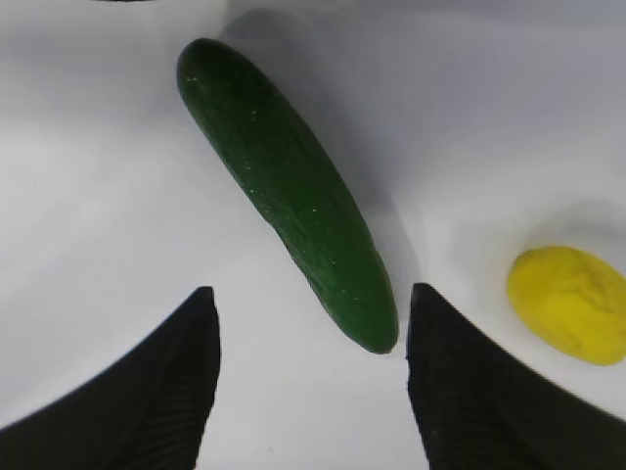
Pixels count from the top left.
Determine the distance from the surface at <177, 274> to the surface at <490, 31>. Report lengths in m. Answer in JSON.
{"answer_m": 0.236}
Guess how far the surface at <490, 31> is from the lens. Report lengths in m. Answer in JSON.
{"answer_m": 0.289}
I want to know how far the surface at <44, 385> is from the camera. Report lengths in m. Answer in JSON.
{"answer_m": 0.286}
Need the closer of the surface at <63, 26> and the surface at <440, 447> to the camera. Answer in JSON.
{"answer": "surface at <440, 447>"}
